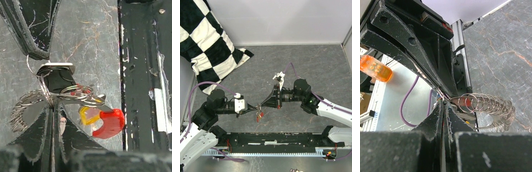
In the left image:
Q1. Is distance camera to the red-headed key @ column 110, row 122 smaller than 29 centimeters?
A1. Yes.

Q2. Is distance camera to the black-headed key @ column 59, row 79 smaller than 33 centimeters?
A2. Yes.

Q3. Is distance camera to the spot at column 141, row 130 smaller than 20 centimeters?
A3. No.

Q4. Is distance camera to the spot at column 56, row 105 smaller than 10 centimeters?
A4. No.

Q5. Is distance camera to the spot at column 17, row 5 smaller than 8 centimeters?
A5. No.

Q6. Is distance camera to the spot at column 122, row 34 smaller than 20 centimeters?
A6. No.

